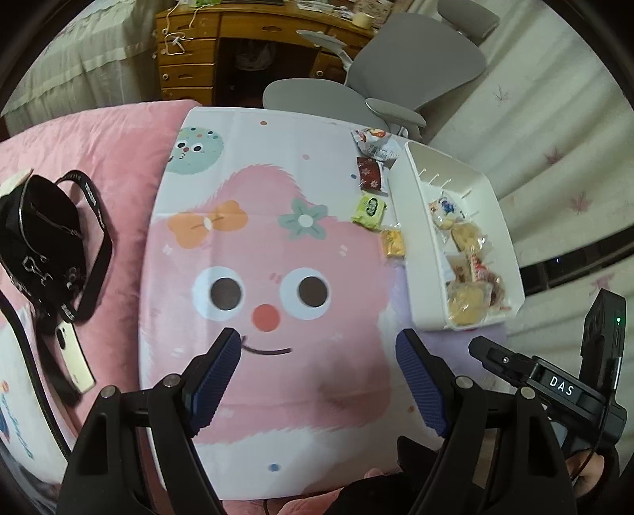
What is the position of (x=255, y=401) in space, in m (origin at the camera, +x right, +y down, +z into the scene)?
(-0.073, 0.160, 0.258)

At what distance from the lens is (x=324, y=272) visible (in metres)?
0.34

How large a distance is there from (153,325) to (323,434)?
0.26 metres

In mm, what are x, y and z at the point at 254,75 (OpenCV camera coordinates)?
(-400, -1247, 1177)

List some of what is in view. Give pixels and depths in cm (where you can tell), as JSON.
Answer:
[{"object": "white bin", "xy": [500, 223], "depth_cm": 40.2}, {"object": "pink blanket", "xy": [99, 159]}, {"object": "black bag", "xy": [36, 238]}, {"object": "pale phone", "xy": [73, 357]}, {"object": "grey chair", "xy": [412, 75], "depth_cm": 59.7}, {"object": "wooden desk", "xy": [190, 60]}]

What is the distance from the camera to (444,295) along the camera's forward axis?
0.902 ft

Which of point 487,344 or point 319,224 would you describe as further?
point 319,224

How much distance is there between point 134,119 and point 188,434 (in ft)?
2.56

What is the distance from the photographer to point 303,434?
0.851 ft

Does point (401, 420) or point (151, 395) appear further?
point (401, 420)

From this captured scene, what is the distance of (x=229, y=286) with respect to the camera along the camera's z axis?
294 millimetres

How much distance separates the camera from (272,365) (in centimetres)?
27.9

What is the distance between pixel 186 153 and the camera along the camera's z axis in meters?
0.33

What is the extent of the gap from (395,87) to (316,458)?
1.03 m

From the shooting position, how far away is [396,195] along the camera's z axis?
0.40m

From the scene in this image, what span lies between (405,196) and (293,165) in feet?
0.63

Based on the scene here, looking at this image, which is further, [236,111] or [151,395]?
[236,111]

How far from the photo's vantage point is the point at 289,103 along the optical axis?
731 mm
